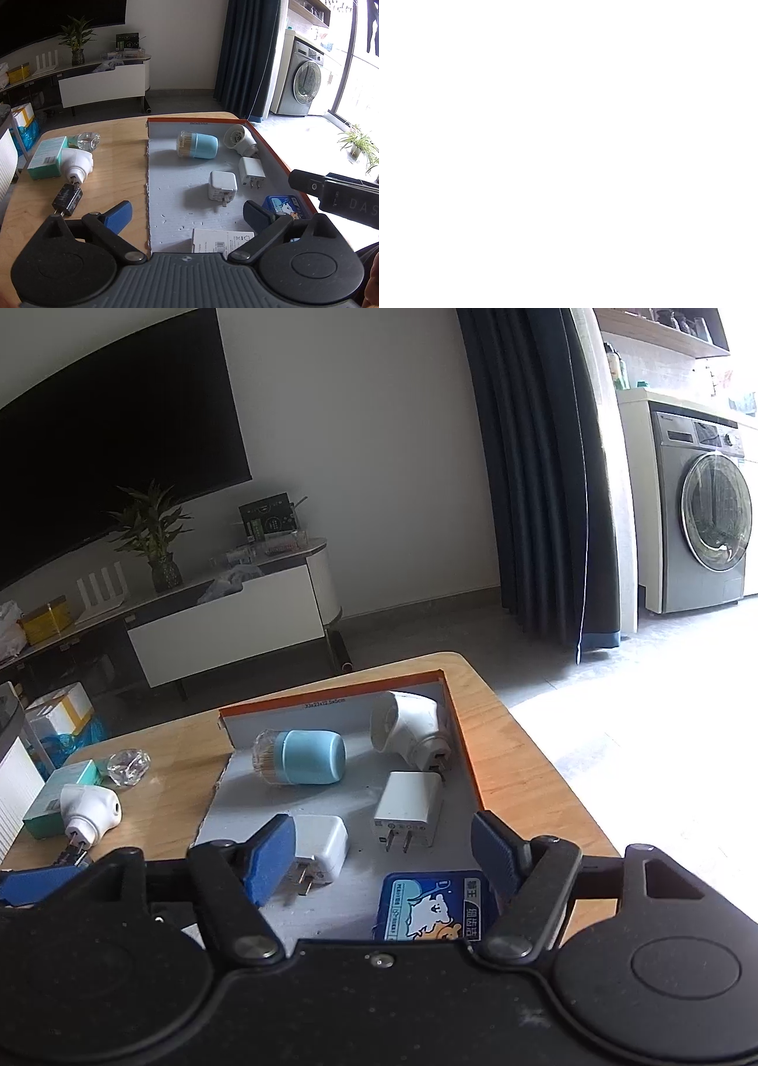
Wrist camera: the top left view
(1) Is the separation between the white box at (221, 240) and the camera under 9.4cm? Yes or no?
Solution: no
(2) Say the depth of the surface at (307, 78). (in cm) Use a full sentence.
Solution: The surface at (307, 78) has a depth from the camera of 148.4cm.
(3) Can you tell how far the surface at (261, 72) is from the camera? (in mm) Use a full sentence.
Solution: Along the camera's viewing axis, the surface at (261, 72) is 1092mm out.
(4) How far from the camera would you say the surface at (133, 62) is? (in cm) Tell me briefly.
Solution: The camera is separated from the surface at (133, 62) by 109.2cm.
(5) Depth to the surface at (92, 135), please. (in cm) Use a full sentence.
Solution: The distance from the camera to the surface at (92, 135) is 34.0cm.
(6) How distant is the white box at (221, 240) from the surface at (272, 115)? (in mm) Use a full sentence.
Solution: In the real scene, the surface at (272, 115) and the white box at (221, 240) are separated by 1747mm, point to point.
